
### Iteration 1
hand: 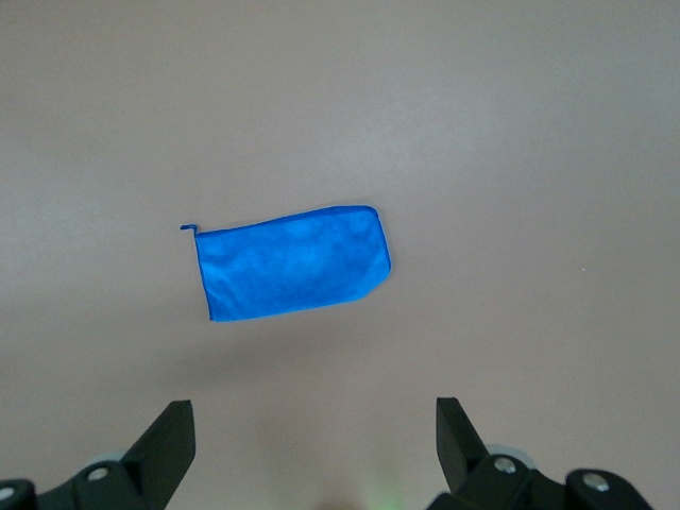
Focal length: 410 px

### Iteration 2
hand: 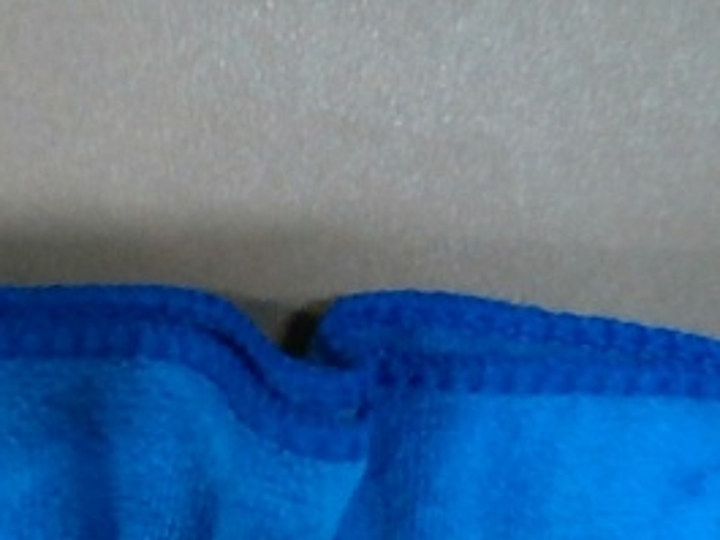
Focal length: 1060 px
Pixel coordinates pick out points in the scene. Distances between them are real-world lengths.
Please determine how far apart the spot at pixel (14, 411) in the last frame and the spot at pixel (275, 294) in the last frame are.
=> 0.038 m
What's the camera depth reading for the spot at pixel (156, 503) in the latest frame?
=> 0.133 m
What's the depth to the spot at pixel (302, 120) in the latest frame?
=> 0.137 m
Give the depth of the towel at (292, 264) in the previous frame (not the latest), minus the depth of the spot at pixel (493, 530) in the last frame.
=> 0.506 m
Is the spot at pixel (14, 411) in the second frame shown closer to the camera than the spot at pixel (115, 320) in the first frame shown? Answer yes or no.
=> yes
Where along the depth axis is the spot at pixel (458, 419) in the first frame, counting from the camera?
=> 0.129 m
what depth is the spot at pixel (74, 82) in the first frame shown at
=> 0.619 m
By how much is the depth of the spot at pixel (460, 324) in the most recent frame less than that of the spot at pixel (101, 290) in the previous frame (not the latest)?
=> 0.515 m
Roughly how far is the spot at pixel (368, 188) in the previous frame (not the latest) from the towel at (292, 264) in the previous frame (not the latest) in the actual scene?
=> 0.166 m
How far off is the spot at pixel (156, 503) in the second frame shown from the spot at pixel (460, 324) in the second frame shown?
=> 0.047 m
